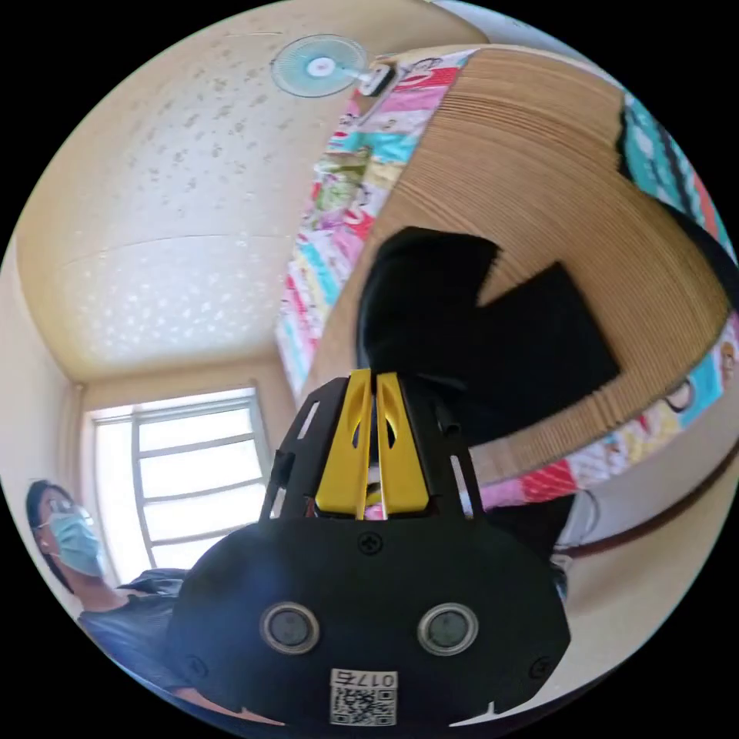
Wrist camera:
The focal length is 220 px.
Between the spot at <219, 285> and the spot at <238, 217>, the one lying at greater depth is the spot at <219, 285>.
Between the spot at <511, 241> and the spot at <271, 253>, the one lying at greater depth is the spot at <271, 253>.
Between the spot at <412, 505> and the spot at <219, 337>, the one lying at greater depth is the spot at <219, 337>.
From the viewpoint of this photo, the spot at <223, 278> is 1056 millimetres away.
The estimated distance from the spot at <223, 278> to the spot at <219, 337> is 535 millimetres.
